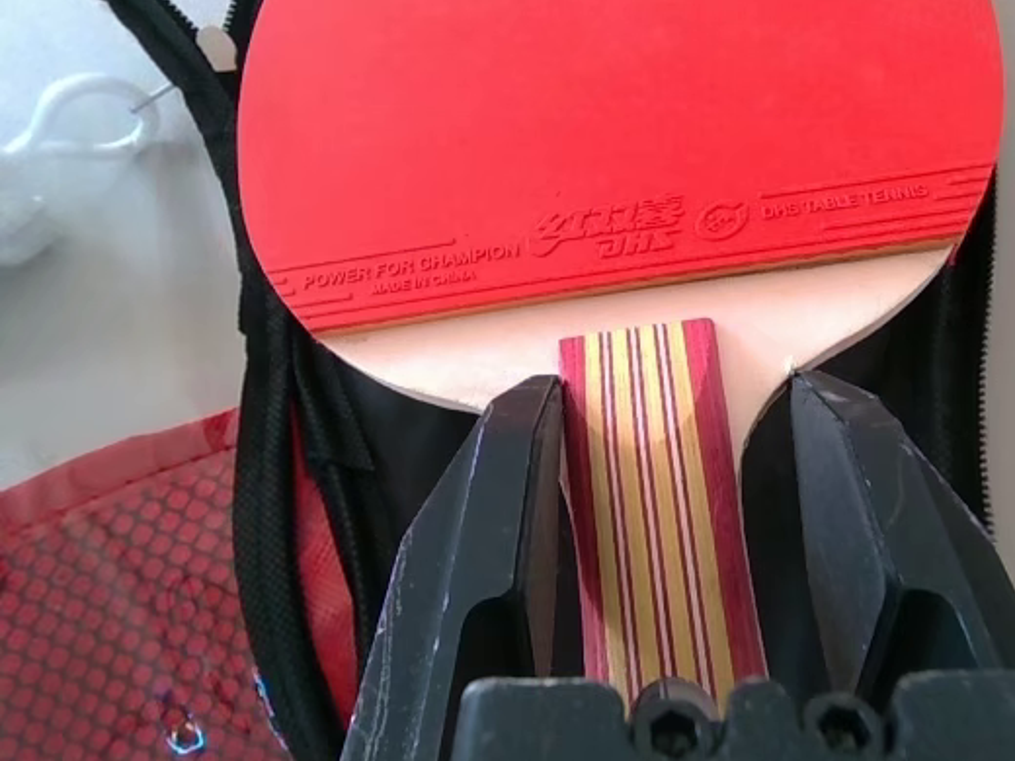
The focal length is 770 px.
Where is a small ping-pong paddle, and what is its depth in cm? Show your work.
Pixel: (625, 143)
Opposite edges: (280, 294), (914, 294)
Size in the image = 914 - 280 = 634 px
Real size: about 11.8 cm
Depth = focal length * real size / size in the image = 770 * 11.8 / 634 = 14.3 cm
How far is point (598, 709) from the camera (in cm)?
6.0
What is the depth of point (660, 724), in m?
0.06
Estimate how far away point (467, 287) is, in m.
0.14
